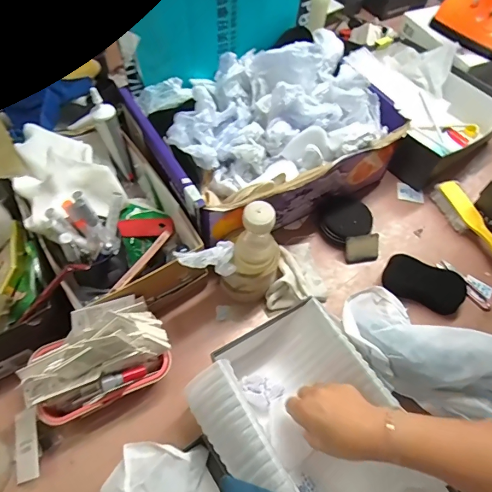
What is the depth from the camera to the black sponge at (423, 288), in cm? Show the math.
Edge pixels: (383, 269), (464, 301)
Real span across the view ~ 14.1 cm
Apparent span = sqrt((464 - 383)**2 + (301 - 269)**2) = 87 px
Focal length ~ 400 px
Depth = focal length * real span / apparent span = 400 * 14.1 / 87 = 64.8 cm
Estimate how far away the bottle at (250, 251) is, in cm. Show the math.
Edge pixels: (269, 203), (237, 301)
Real span across the view ~ 14.7 cm
Apparent span = sqrt((269 - 237)**2 + (301 - 203)**2) = 103 px
Depth = focal length * real span / apparent span = 400 * 14.7 / 103 = 57.1 cm
